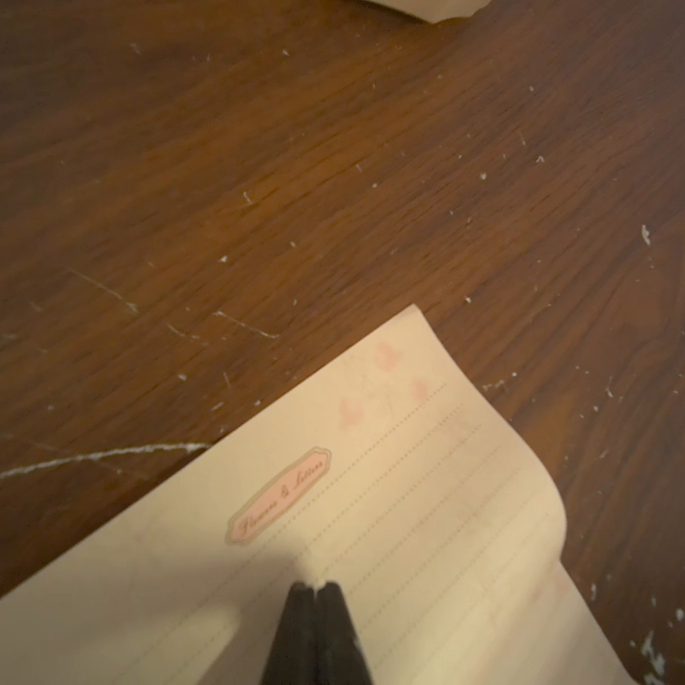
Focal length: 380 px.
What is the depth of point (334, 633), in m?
0.073
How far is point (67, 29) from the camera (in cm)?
9.9
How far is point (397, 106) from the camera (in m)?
0.142
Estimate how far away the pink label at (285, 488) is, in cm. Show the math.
Actual size ≈ 3.3 cm
Edge pixels: (227, 543), (327, 450)
Size in pixels = √((327 − 227)² + (543 − 450)²) = 137 px
Depth = focal length × actual size / size in pixels = 380 × 3.3 / 137 = 9.2 cm
